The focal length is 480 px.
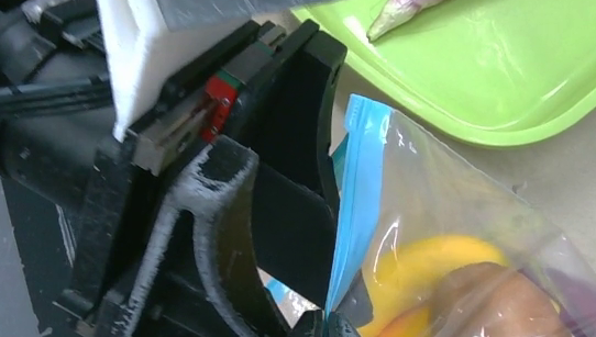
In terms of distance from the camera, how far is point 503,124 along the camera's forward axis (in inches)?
13.01

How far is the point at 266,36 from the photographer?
151mm

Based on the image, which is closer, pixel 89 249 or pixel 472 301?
pixel 89 249

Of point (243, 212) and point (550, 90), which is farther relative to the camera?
point (550, 90)

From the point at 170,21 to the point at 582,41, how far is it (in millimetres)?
333

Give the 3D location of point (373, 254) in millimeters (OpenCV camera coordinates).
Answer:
(26, 30, 163)

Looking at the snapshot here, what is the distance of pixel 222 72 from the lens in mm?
125

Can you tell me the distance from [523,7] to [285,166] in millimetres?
269

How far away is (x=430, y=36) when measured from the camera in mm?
361

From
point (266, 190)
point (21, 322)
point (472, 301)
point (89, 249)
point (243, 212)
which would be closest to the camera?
point (243, 212)

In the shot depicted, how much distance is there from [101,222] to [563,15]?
0.34 metres

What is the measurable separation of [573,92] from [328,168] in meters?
0.23

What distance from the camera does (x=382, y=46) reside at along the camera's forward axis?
0.37 meters

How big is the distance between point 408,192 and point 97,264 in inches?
4.26

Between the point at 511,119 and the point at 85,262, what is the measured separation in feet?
0.96

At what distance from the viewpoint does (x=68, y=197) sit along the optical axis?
0.14 m

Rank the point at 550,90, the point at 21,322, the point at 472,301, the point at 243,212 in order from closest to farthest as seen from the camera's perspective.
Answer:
the point at 243,212
the point at 472,301
the point at 550,90
the point at 21,322

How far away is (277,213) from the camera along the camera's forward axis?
18.4 cm

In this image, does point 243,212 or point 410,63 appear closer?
point 243,212

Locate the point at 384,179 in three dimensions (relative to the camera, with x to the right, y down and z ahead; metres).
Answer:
(0.031, 0.004, 0.168)

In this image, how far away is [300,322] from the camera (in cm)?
12.4

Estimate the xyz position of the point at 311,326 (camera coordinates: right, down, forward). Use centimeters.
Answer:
(0.4, 4.0, 11.9)

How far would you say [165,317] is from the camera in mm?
148
